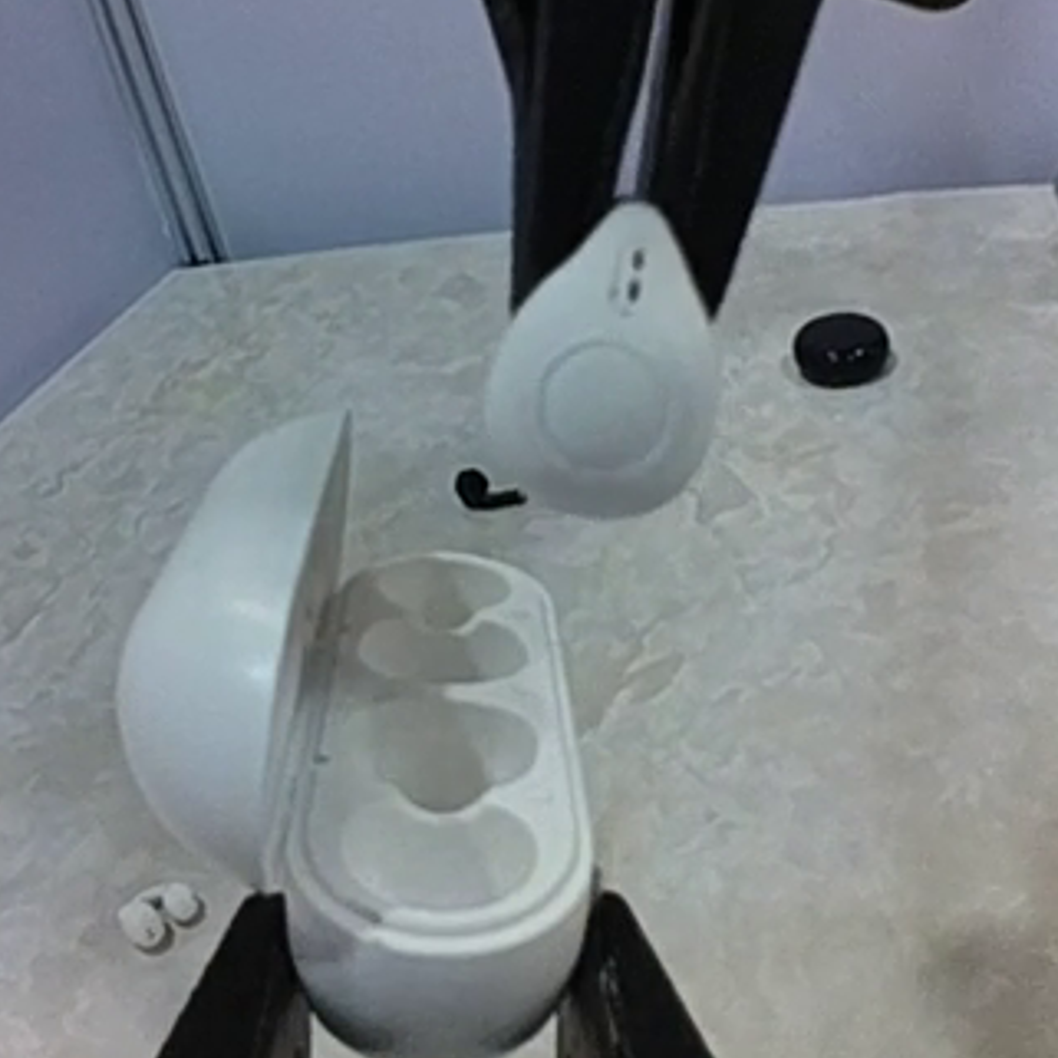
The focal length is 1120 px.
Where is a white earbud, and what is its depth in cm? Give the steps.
Pixel: (604, 380)
Edge pixels: (601, 225), (601, 515)
Size in the image = 515 - 225 = 290 px
Real size ≈ 2.0 cm
Distance from the camera = focal length · real size / size in the image = 1120 · 2.0 / 290 = 7.7 cm
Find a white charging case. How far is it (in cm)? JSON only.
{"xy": [360, 743], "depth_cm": 9.0}
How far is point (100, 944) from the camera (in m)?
0.338
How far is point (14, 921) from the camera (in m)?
0.354
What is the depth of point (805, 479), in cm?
46.8
